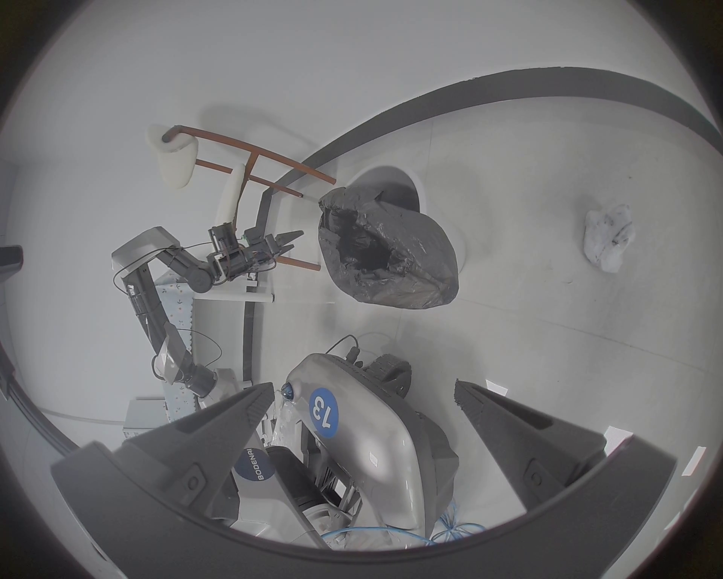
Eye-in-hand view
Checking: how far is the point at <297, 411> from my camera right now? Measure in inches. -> about 15.7 in
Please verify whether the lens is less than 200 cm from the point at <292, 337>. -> yep
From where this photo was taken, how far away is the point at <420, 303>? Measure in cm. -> about 26.2 cm
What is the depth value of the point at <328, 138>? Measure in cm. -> about 68.4 cm
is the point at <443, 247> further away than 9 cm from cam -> yep
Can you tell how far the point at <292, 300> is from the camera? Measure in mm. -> about 1035 mm
